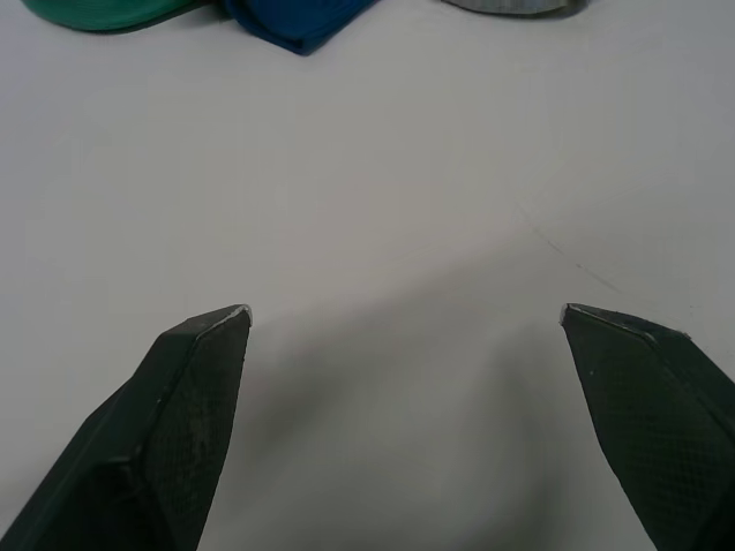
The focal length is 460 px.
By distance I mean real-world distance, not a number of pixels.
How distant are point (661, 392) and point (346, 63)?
16.3 centimetres

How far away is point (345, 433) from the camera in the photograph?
10.9cm

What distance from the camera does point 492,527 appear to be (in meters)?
0.099

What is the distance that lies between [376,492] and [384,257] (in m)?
0.064

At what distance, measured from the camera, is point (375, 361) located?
120 mm

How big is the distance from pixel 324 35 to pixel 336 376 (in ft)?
0.470

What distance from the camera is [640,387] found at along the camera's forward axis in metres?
0.072

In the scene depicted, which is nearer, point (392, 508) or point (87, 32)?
point (392, 508)

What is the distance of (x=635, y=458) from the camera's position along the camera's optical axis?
0.074 metres

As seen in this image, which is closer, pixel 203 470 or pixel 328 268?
pixel 203 470

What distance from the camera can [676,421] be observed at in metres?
0.064

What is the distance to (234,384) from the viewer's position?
8.9 centimetres

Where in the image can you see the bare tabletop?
(377, 172)

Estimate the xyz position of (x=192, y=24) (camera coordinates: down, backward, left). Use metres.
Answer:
(-0.109, -0.195, 0.076)

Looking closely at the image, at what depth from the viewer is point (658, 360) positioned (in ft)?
0.224

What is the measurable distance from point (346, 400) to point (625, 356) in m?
0.064

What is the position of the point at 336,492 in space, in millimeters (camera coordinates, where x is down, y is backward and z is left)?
(48, -100, 7)

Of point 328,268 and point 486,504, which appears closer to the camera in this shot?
point 486,504
